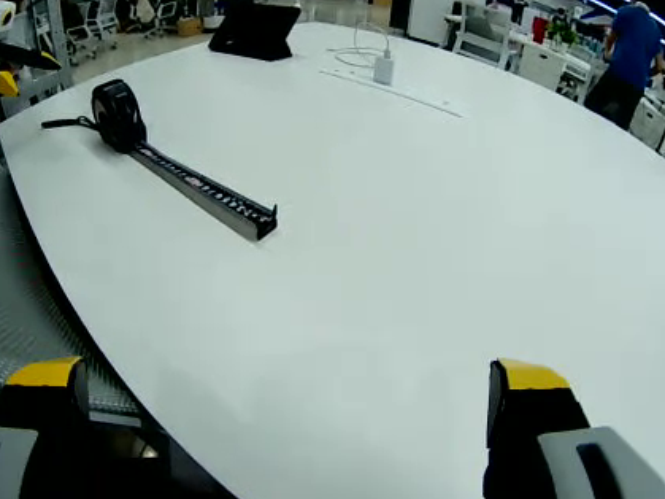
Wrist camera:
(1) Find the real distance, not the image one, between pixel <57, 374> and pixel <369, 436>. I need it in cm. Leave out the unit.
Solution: 16.9
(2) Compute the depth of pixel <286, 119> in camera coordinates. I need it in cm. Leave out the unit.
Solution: 44.8
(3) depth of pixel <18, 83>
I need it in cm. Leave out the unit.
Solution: 68.9
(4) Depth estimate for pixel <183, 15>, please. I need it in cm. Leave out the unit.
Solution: 353.7
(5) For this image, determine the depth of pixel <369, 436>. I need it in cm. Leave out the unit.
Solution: 18.3
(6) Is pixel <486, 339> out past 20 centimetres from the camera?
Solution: yes
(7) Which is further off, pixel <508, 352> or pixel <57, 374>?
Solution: pixel <508, 352>
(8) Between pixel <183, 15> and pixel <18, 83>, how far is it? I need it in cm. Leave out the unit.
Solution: 402.9
